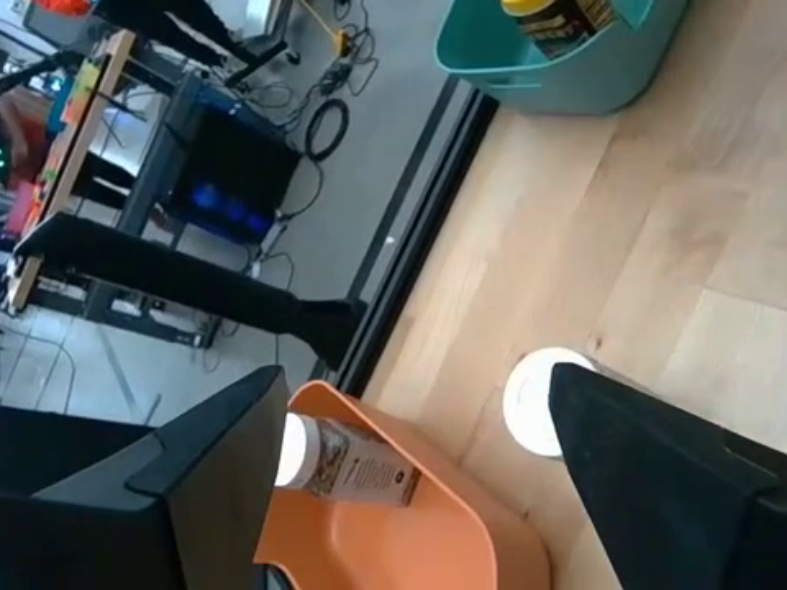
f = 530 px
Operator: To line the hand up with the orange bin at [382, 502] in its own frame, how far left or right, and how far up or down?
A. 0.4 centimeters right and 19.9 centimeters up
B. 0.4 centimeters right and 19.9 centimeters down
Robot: B
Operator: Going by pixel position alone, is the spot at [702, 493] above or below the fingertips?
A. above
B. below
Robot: B
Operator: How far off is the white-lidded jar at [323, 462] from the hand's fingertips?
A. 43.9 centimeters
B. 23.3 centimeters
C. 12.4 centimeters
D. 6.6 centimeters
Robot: B
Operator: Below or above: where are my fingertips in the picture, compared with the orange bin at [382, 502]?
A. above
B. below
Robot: A
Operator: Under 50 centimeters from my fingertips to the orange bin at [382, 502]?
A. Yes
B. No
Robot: A
